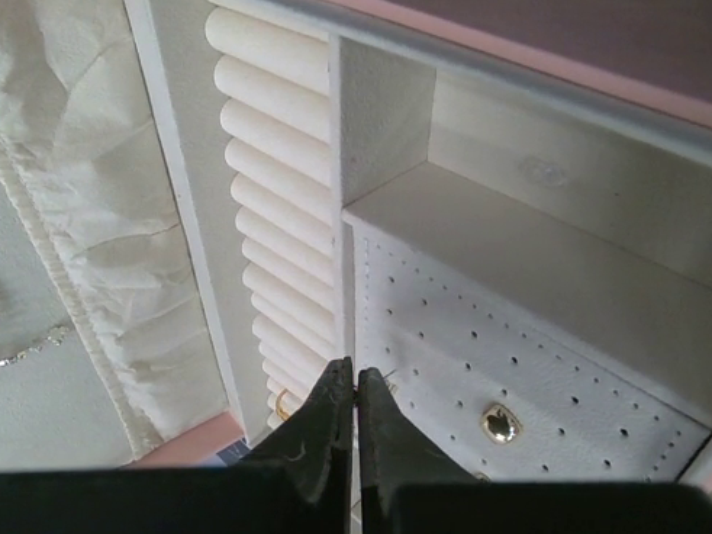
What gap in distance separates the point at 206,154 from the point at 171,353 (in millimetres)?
105

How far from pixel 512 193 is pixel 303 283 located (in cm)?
8.4

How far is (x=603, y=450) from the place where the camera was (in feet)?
0.408

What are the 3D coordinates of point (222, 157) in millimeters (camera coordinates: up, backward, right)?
(37, -194, -45)

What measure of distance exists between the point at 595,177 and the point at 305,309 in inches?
4.52

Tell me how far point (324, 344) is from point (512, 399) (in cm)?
9.2

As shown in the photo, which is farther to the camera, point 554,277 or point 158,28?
point 158,28

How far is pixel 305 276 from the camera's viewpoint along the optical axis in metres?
0.202

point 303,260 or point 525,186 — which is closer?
point 525,186

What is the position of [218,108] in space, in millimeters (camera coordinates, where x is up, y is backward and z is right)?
(50, -183, -44)

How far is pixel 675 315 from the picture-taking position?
0.390 ft

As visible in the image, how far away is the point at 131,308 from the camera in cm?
22.5

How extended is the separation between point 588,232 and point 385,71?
6.4cm

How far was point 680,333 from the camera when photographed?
11.5 centimetres

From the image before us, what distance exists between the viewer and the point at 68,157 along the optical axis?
0.598 ft

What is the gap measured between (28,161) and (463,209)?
0.134 meters

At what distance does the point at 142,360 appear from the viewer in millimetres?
244

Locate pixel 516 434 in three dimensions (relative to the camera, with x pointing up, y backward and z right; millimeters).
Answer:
(-44, -145, 42)

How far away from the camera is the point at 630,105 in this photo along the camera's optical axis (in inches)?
3.33

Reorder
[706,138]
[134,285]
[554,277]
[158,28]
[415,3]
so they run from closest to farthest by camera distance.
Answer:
[706,138] < [415,3] < [554,277] < [158,28] < [134,285]

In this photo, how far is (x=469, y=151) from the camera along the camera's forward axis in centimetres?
15.6

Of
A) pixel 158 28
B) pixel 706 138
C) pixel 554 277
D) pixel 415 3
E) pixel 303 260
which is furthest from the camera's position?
pixel 303 260

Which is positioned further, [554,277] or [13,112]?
[13,112]
